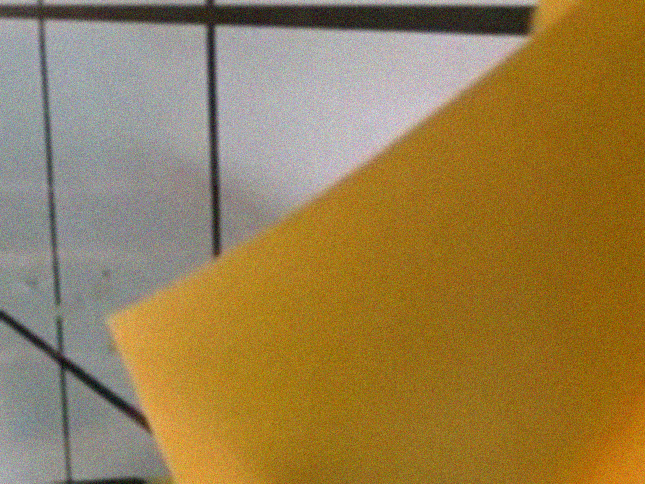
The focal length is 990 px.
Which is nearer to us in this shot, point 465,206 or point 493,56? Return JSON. {"value": "point 465,206"}
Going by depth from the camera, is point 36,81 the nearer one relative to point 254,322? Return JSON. {"value": false}
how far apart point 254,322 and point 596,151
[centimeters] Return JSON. {"value_cm": 3.4}
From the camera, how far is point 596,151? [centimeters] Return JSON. {"value_cm": 8.1}
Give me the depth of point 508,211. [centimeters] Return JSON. {"value_cm": 8.4}
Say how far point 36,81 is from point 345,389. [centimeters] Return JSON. {"value_cm": 22.6}
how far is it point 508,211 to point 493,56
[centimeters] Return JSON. {"value_cm": 5.7}
